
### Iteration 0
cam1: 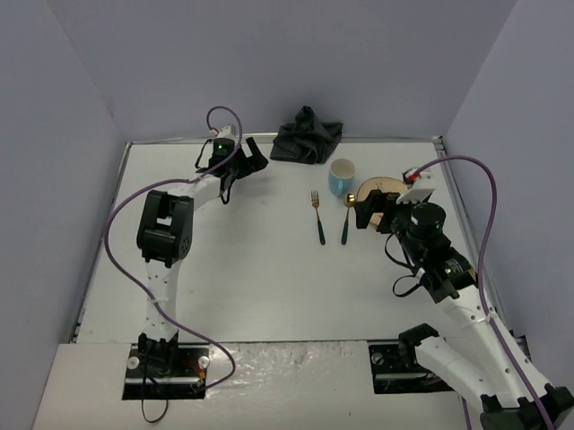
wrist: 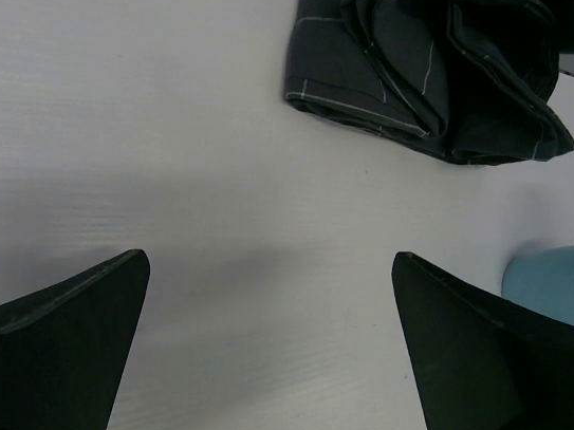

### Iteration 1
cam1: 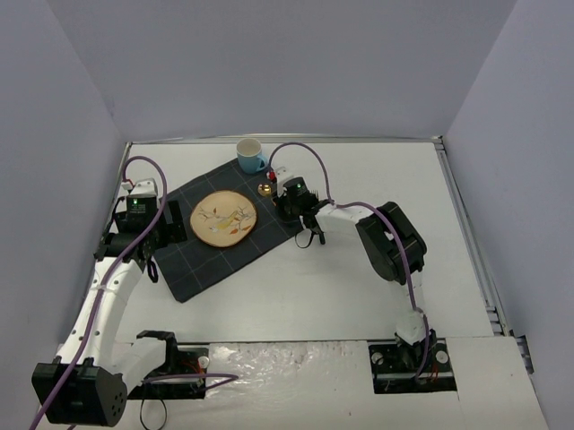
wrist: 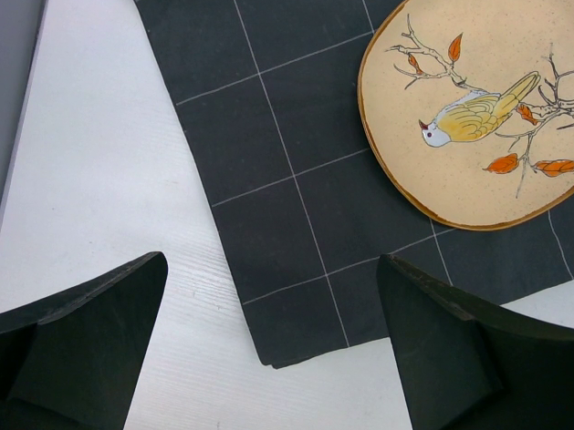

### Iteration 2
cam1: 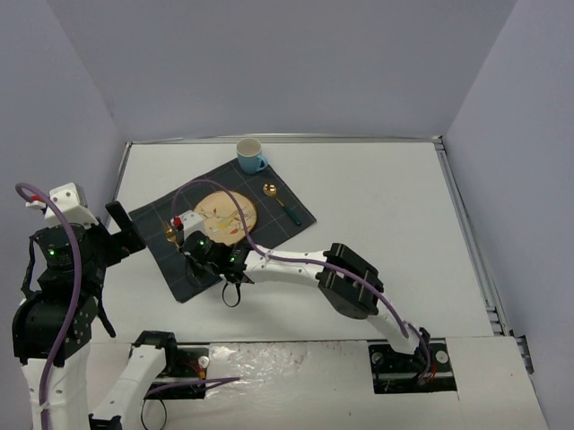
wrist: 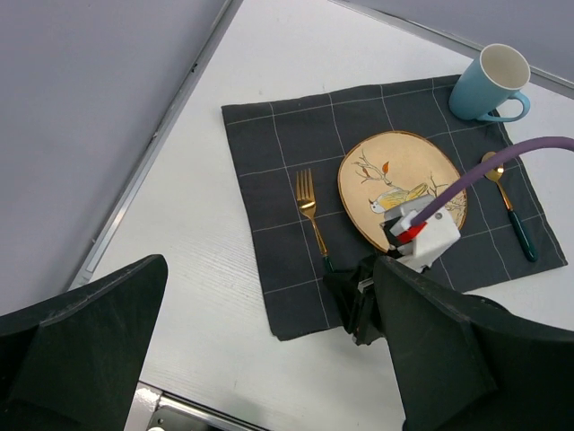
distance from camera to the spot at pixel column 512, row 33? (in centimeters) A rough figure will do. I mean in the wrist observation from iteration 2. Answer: 63
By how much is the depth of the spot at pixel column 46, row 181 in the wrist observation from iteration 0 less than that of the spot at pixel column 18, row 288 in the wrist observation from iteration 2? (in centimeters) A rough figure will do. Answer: 23
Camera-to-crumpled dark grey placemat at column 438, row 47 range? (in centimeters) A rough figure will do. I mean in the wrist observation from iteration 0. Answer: 24
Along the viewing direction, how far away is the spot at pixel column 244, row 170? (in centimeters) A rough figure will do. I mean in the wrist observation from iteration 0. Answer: 21
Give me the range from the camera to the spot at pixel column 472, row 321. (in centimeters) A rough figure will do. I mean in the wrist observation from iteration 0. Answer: 9
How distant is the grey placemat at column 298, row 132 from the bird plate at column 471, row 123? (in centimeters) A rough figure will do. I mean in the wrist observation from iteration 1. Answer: 14
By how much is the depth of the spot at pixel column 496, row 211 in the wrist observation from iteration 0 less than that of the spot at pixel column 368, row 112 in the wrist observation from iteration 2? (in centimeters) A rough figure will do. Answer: 25
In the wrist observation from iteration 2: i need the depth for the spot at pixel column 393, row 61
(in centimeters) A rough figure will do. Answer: 62
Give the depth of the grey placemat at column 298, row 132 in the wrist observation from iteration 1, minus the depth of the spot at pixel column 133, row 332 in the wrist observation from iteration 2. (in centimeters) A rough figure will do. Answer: 18
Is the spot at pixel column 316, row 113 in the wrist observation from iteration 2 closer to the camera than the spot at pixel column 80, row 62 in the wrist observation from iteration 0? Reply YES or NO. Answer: NO.
